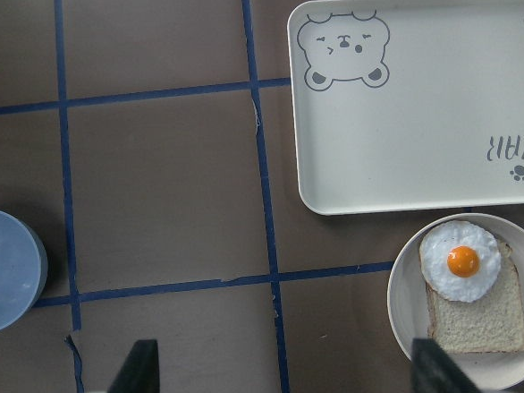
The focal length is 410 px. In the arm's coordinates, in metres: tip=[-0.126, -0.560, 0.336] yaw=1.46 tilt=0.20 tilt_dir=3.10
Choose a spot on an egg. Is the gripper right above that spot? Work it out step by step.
Egg: at (460, 257)
Where the gripper would land: (264, 274)
Error right in the picture: about 0.217 m
Error up in the picture: about 0.020 m
Picture right, in the arm's axes = (cos(yaw), sin(yaw)) = (cos(1.46), sin(1.46)) = (0.111, 0.994)
Picture up, in the arm's axes = (-sin(yaw), cos(yaw)) = (-0.994, 0.111)
Move = error right * picture right + error up * picture up = 0.217 * (0.111, 0.994) + 0.020 * (-0.994, 0.111) = (0.004, 0.218) m
Goal = tip + move = (-0.126, -0.560) + (0.004, 0.218) = (-0.122, -0.342) m
Length of the move = sqrt(0.004^2 + 0.218^2) = 0.218 m
Lined up (within 0.02 m)? 0.218 >= 0.02, so no
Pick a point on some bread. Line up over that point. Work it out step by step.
Bread: at (488, 324)
Where the gripper would land: (264, 274)
Error right in the picture: about 0.254 m
Error up in the picture: about -0.056 m
Picture right, in the arm's axes = (cos(yaw), sin(yaw)) = (cos(1.46), sin(1.46)) = (0.111, 0.994)
Picture up, in the arm's axes = (-sin(yaw), cos(yaw)) = (-0.994, 0.111)
Move = error right * picture right + error up * picture up = 0.254 * (0.111, 0.994) + (-0.056) * (-0.994, 0.111) = (0.084, 0.246) m
Goal = tip + move = (-0.126, -0.560) + (0.084, 0.246) = (-0.042, -0.314) m
Length of the move = sqrt(0.084^2 + 0.246^2) = 0.260 m
Lined up already (within 0.02 m)? 0.260 >= 0.02, so no
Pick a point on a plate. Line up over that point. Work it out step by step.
Plate: at (490, 370)
Where the gripper would land: (264, 274)
Error right in the picture: about 0.258 m
Error up in the picture: about -0.109 m
Picture right, in the arm's axes = (cos(yaw), sin(yaw)) = (cos(1.46), sin(1.46)) = (0.111, 0.994)
Picture up, in the arm's axes = (-sin(yaw), cos(yaw)) = (-0.994, 0.111)
Move = error right * picture right + error up * picture up = 0.258 * (0.111, 0.994) + (-0.109) * (-0.994, 0.111) = (0.137, 0.244) m
Goal = tip + move = (-0.126, -0.560) + (0.137, 0.244) = (0.011, -0.316) m
Length of the move = sqrt(0.137^2 + 0.244^2) = 0.280 m
Lined up already (within 0.02 m)? 0.280 >= 0.02, so no
